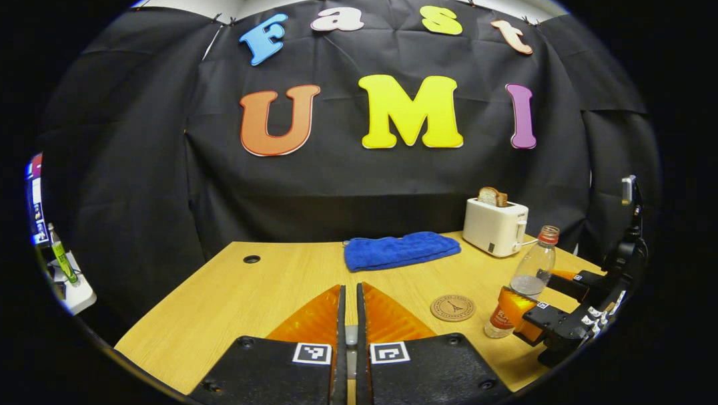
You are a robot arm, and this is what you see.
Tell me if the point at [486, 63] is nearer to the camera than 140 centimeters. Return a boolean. true
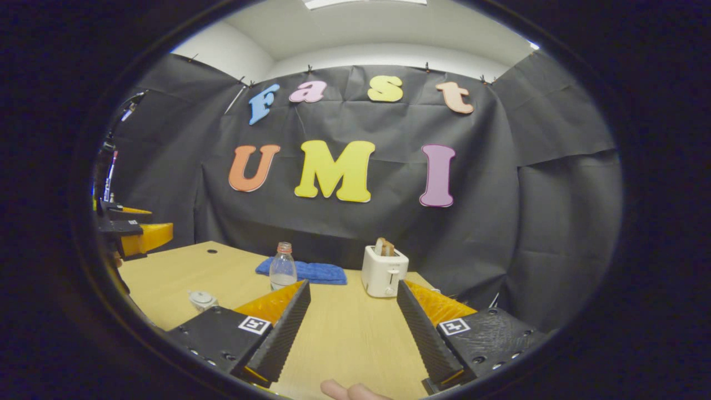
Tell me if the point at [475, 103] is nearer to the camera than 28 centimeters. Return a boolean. false
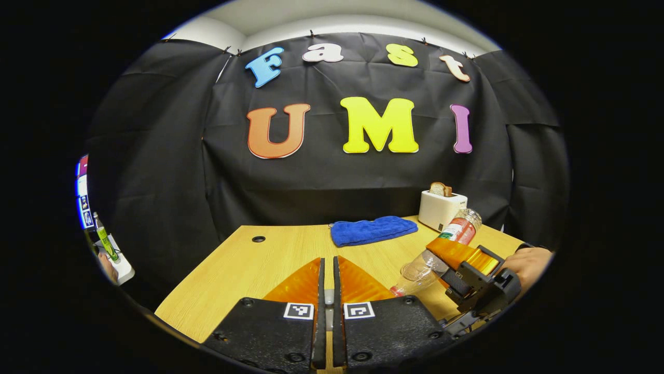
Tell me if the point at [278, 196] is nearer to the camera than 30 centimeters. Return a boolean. false
